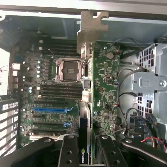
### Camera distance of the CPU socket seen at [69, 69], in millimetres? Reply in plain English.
400 mm, roughly.

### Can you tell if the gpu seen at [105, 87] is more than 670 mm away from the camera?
no

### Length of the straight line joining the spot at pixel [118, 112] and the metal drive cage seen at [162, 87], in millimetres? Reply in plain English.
Close to 140 mm.

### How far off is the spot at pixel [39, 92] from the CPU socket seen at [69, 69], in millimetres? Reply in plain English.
roughly 106 mm

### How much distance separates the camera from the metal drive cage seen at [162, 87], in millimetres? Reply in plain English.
Roughly 331 mm from the viewpoint.

